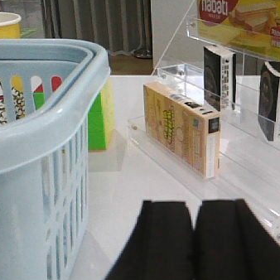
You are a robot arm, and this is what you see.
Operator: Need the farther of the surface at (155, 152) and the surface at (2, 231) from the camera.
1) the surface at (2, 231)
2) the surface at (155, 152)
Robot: 2)
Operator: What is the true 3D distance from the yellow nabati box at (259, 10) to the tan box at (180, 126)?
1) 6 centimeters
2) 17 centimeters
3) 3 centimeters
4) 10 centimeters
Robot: 2)
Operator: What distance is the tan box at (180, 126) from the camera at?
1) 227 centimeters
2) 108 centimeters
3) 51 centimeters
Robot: 3)
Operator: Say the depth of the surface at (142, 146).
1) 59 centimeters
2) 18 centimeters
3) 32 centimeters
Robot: 1)
